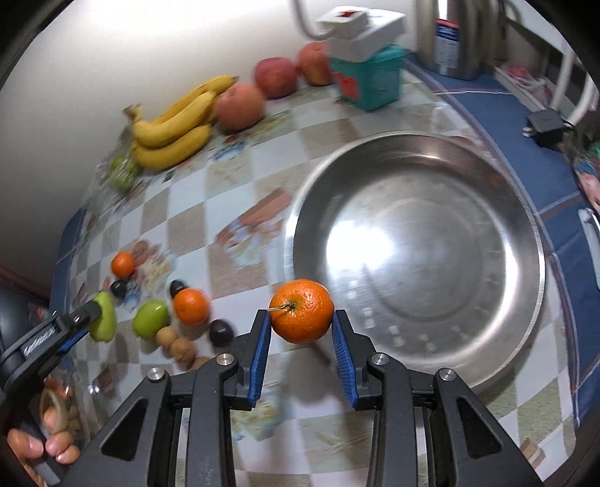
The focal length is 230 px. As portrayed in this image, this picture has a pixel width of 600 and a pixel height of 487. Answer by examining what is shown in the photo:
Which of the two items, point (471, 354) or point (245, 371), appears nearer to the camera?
point (245, 371)

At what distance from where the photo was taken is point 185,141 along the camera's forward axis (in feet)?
0.944

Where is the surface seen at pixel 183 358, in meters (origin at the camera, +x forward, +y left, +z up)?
(0.189, 0.112, -0.098)

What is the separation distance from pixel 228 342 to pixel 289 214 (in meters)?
0.125

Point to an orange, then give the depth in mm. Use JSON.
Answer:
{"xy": [302, 316], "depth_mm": 117}

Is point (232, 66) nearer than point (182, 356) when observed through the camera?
No

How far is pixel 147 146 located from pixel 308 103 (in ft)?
0.903

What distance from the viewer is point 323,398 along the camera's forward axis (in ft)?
0.531

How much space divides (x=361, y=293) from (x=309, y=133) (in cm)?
20.0

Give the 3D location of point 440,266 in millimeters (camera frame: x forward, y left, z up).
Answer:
(169, -121, -8)

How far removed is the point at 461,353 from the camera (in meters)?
0.139

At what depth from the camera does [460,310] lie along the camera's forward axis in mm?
153

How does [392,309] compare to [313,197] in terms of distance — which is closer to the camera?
[392,309]

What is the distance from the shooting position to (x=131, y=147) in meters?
0.300

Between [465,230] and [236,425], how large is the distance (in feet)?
0.922

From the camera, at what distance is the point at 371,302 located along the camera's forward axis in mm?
178

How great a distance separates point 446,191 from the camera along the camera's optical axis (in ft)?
0.603

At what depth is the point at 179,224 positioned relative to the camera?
0.264 meters
